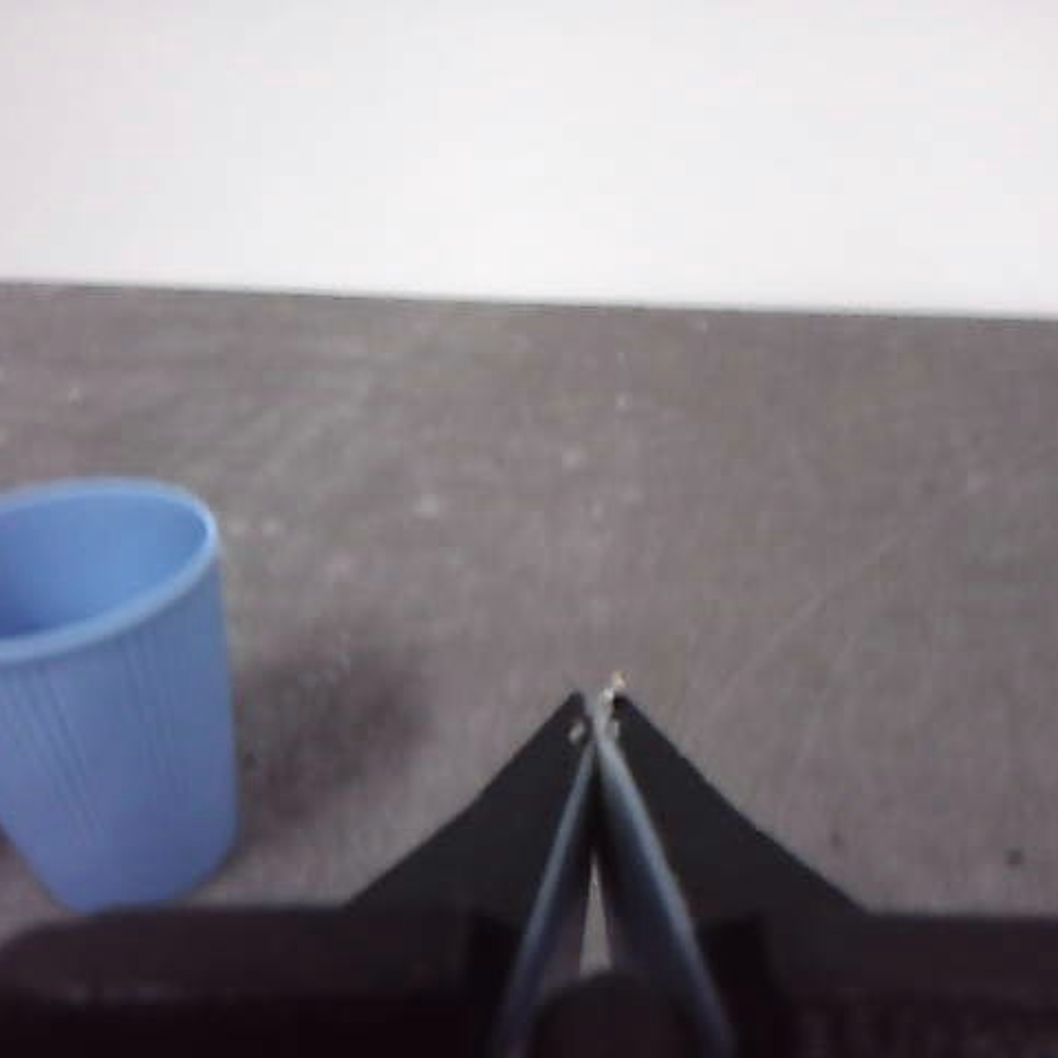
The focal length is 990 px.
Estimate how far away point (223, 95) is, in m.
0.704
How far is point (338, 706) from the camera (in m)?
0.363
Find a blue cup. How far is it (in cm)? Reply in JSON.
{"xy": [23, 684], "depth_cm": 22.9}
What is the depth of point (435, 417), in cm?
58.1
